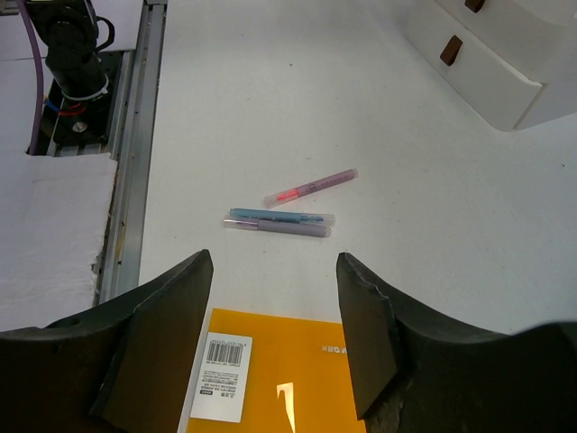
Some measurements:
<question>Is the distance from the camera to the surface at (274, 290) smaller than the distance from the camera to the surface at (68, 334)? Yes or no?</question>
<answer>no</answer>
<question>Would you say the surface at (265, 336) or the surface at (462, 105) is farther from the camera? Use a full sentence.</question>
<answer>Ranking the surface at (265, 336) and the surface at (462, 105) by depth, the farther comes out as the surface at (462, 105).</answer>
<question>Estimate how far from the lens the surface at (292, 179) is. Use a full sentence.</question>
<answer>From the lens, the surface at (292, 179) is about 44.0 cm away.</answer>
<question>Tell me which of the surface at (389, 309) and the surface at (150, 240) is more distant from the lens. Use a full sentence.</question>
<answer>Measured from the camera, the farther of the surface at (389, 309) and the surface at (150, 240) is the surface at (150, 240).</answer>
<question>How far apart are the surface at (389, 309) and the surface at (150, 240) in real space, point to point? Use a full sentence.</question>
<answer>Going straight from the surface at (389, 309) to the surface at (150, 240) covers 35.6 cm.</answer>
